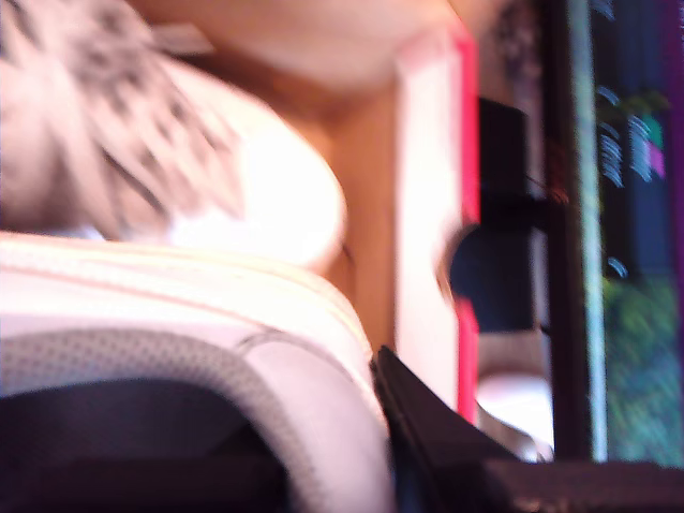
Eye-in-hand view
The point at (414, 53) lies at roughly 23.1 cm from the camera.
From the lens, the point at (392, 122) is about 24.4 cm away.
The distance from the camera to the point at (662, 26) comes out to 21.4 cm.
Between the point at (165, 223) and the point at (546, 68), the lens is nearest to the point at (165, 223).
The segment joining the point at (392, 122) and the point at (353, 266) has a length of 7.7 cm.
